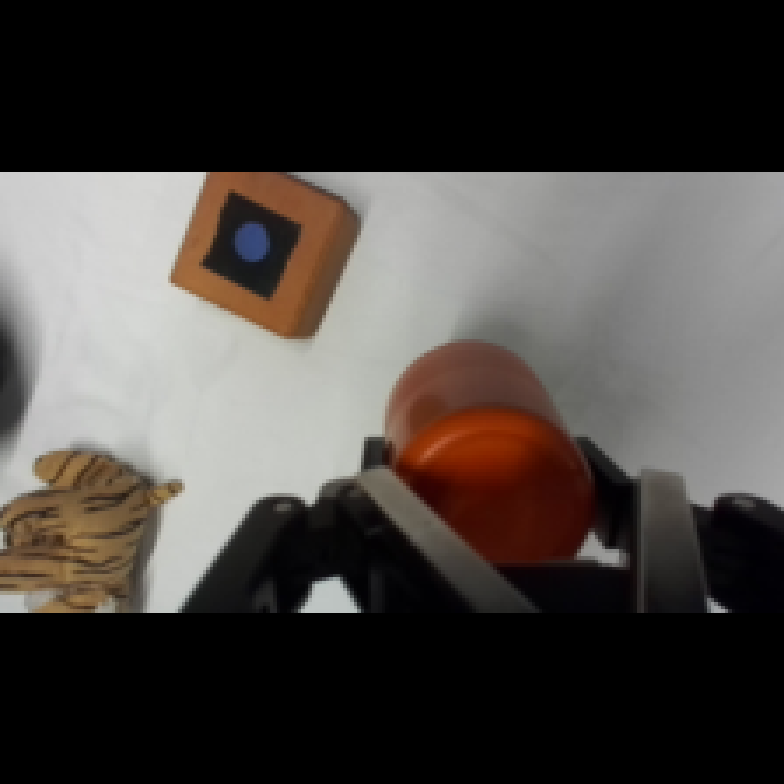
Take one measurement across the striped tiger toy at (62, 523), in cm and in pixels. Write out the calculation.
Real span ≈ 8.6 cm
Endpoints: (13, 500), (136, 560)
Span in the image = √((136 − 13)² + (560 − 500)²) = 137 px
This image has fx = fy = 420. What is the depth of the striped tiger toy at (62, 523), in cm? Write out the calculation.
Distance = focal length × real span / span in the image = 420 × 8.6 / 137 = 26.4 cm
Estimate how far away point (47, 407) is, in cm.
32.9
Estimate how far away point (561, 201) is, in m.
0.260
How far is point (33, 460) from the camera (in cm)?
33.6
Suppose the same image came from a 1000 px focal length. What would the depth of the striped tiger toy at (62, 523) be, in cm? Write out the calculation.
Distance = focal length × real span / span in the image = 1000 × 8.6 / 137 = 62.8 cm
